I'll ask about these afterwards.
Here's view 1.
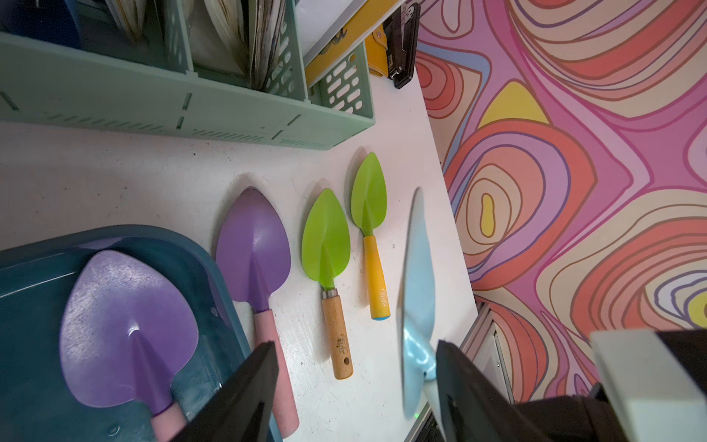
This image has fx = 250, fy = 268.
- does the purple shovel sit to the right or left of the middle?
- Left
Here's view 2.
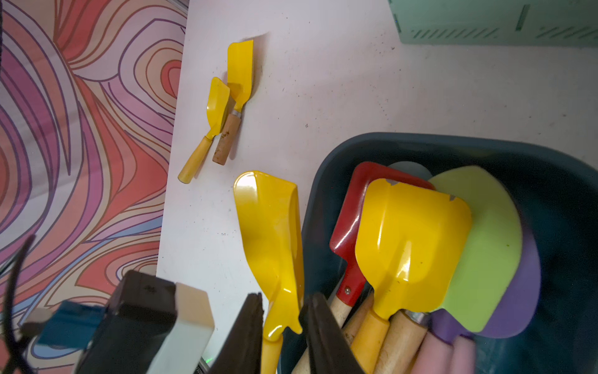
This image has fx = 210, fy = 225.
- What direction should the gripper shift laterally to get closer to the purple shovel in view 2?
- Right
